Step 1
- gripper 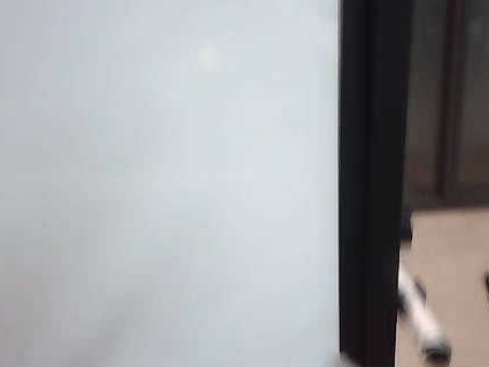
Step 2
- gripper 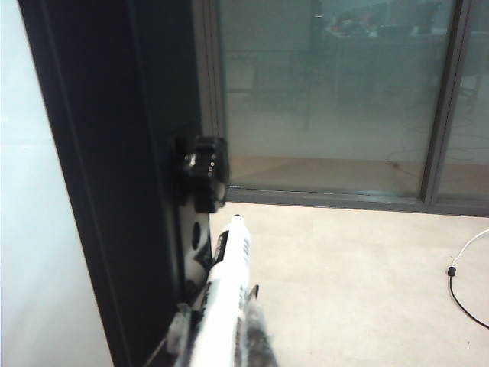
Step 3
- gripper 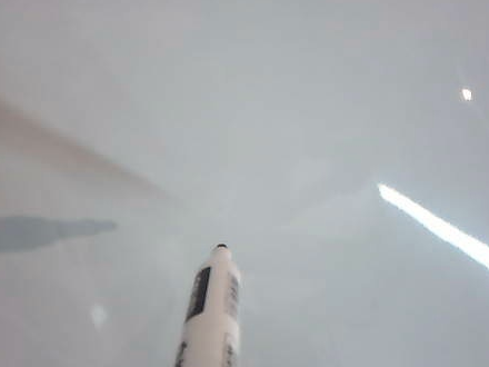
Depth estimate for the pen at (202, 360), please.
4.1 inches.

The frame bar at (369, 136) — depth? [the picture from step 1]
11.7 inches.

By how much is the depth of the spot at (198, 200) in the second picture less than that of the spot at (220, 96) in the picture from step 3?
5.5 inches.

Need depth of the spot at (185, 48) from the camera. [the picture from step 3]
9.2 inches.

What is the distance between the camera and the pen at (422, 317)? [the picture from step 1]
12.9 inches.

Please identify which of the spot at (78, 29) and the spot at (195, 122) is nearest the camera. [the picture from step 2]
The spot at (78, 29).

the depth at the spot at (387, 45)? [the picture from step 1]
10.7 inches.

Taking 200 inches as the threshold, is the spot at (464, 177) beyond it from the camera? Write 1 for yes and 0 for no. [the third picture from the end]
0

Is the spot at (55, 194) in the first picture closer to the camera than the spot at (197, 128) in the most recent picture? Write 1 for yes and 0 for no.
0

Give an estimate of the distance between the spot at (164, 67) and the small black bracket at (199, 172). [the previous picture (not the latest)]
1.0 inches.

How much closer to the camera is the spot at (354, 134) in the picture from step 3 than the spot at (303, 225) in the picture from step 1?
3.5 inches.

